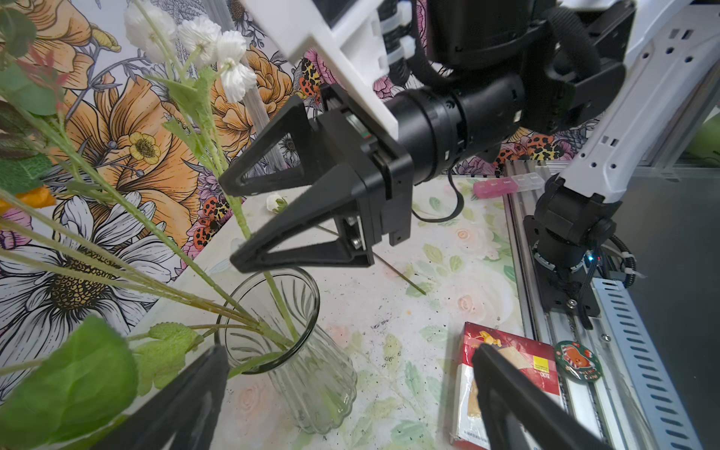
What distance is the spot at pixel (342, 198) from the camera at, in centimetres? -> 12.1 cm
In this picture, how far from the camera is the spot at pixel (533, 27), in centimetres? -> 14.8 cm
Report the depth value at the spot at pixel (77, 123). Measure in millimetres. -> 439 mm
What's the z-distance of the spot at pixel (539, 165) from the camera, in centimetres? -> 64.3 cm
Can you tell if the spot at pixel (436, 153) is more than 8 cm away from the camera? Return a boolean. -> true
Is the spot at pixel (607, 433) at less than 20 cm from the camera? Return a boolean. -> false
